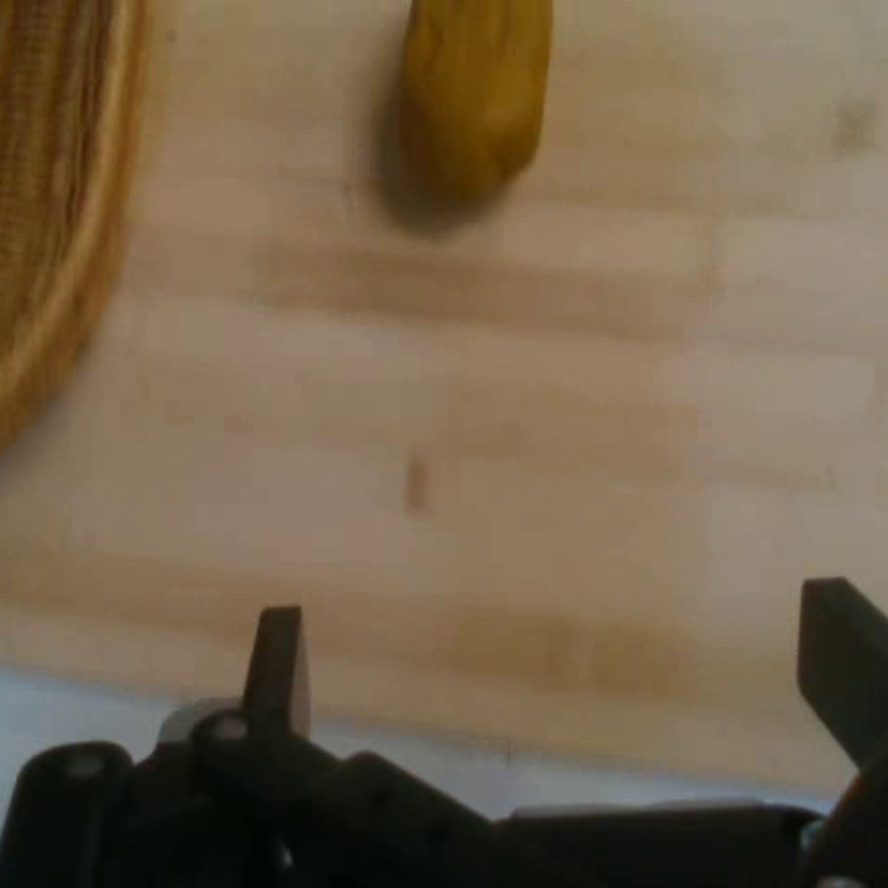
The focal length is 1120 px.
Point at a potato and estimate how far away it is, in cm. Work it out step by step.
Location: (476, 54)
Edge pixels: (403, 97), (543, 102)
Size in the image = sqrt((543 - 403)**2 + (102 - 97)**2) = 140 px
True size ~ 4.7 cm
Depth = focal length * true size / size in the image = 1120 * 4.7 / 140 = 37.6 cm
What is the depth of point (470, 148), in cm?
37.6
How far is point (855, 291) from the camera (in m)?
0.400
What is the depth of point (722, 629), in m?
0.392
